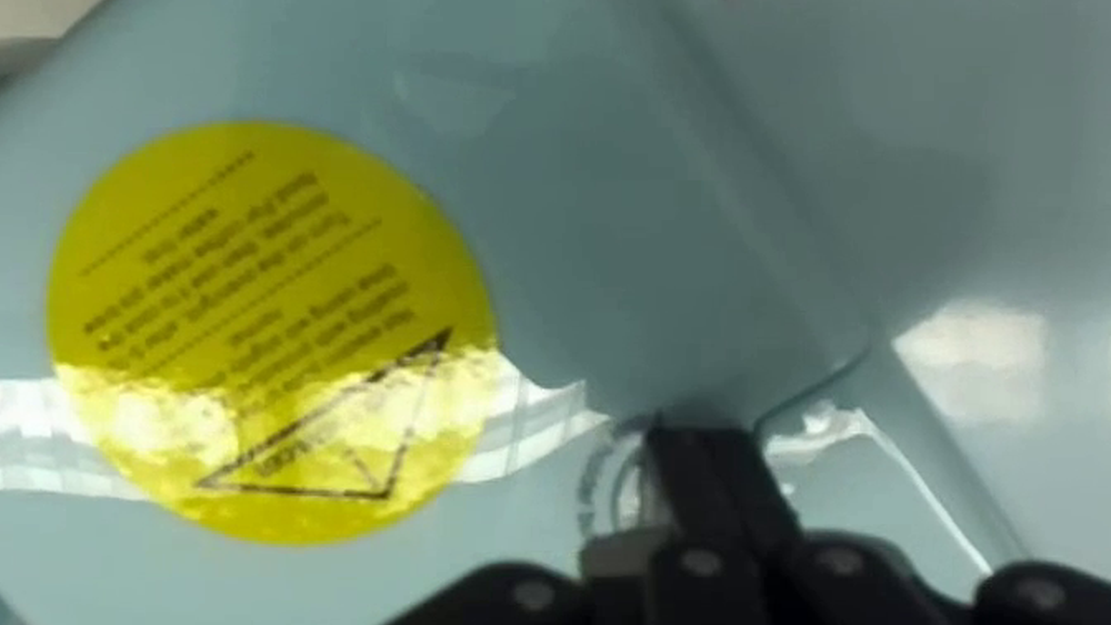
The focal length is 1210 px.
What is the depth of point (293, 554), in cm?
19.1
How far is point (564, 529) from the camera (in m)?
0.184
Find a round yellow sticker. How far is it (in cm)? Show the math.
Position in the image: (275, 341)
Edges: (65, 229), (479, 436)
Size in pixels = √((479 − 65)² + (436 − 229)²) = 463 px
True size ≈ 6.6 cm
Depth = focal length × true size ÷ size in pixels = 1210 × 6.6 ÷ 463 = 17.2 cm
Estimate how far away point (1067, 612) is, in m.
0.117
